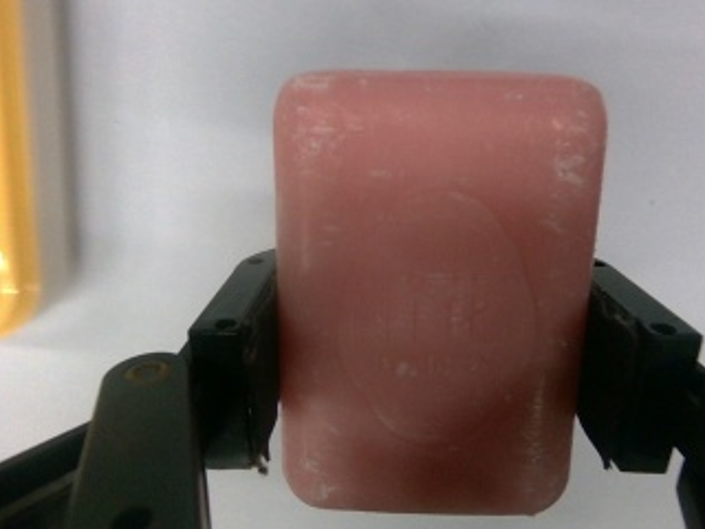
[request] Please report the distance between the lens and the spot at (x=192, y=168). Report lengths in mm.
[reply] 176 millimetres
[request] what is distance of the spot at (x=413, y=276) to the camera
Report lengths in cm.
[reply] 6.5 centimetres
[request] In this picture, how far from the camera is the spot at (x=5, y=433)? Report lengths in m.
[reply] 0.202 metres
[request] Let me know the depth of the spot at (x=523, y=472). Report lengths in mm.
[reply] 72 millimetres
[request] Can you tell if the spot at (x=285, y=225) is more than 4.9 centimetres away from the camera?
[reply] Yes
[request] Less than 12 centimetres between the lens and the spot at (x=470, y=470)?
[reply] Yes
